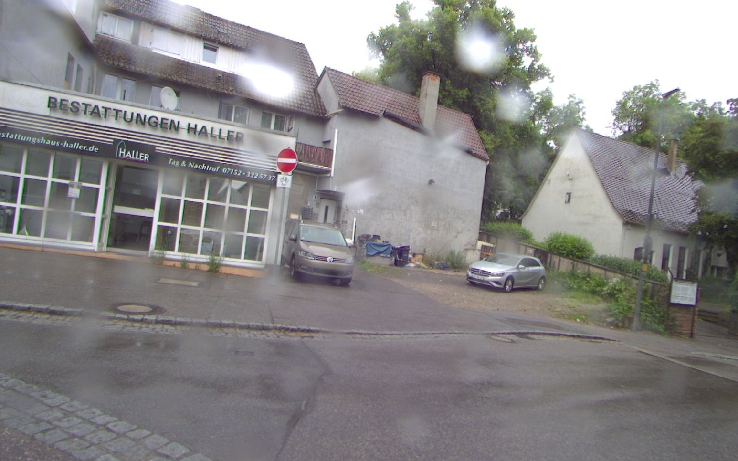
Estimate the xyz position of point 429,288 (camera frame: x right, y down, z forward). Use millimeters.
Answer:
(2148, 1945, 16423)

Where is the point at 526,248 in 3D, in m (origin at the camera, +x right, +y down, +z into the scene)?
(8.54, 0.97, 25.14)

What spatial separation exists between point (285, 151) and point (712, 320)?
20448 millimetres

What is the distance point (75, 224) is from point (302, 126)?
14.0 m

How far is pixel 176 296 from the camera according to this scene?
8170mm

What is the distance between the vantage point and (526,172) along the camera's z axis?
191ft

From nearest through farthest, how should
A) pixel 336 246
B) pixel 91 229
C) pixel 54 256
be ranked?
pixel 54 256, pixel 91 229, pixel 336 246

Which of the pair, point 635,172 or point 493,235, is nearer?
point 493,235

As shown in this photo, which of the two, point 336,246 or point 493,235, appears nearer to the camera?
point 336,246

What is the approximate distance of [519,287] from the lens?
1853cm

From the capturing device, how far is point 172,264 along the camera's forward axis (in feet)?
38.8

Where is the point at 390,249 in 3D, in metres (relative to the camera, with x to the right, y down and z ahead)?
(1.01, 0.86, 21.94)

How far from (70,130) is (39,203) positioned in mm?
1860

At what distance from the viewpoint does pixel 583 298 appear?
59.5ft

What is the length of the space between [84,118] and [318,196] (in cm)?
1352

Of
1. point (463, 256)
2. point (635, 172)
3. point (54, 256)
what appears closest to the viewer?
point (54, 256)

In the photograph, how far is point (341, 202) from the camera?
24.9 meters

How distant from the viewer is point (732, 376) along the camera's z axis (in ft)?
31.0

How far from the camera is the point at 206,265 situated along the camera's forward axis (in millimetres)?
12004

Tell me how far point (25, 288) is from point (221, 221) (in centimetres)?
537

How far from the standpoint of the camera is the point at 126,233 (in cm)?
1641

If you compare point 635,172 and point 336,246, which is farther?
point 635,172

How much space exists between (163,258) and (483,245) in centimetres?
1907
